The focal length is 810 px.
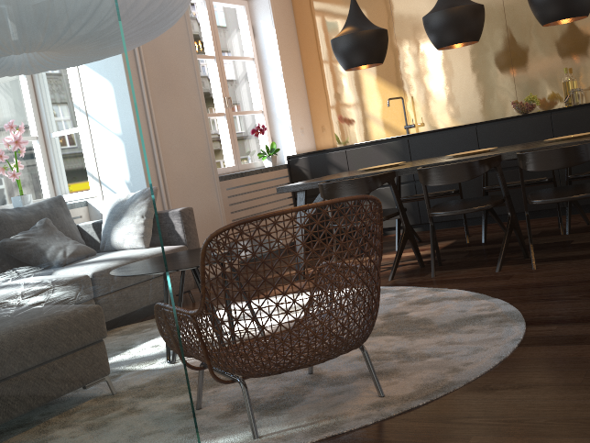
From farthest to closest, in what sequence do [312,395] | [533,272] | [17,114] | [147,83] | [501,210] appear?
[501,210] → [147,83] → [533,272] → [312,395] → [17,114]

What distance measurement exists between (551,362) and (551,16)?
2882mm

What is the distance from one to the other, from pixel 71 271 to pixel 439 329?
2.12m

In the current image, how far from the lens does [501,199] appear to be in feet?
16.1

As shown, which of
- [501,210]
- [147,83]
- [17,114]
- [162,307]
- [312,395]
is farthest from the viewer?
[501,210]

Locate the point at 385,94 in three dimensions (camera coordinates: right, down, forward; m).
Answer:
(0.90, -1.27, 8.13)

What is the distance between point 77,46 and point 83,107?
0.13 meters

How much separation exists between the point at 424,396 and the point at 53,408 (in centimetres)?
128

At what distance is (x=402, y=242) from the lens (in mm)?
5237

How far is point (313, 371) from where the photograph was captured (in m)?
3.23

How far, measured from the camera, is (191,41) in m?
6.80

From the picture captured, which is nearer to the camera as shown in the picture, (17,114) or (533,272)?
(17,114)

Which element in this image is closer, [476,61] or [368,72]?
[476,61]

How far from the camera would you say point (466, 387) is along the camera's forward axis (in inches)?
108

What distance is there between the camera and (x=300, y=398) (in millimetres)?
2915

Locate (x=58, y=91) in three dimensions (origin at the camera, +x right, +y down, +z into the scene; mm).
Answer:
(-523, -287, 1787)

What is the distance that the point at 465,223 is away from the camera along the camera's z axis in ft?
20.3

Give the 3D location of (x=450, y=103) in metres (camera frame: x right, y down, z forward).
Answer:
(1.49, -1.13, 7.83)

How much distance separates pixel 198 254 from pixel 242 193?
3.24m

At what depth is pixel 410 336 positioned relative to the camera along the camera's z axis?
357 centimetres

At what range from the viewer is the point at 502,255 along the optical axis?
4.82 metres

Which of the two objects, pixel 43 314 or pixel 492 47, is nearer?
pixel 43 314

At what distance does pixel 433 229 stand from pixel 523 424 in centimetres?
292
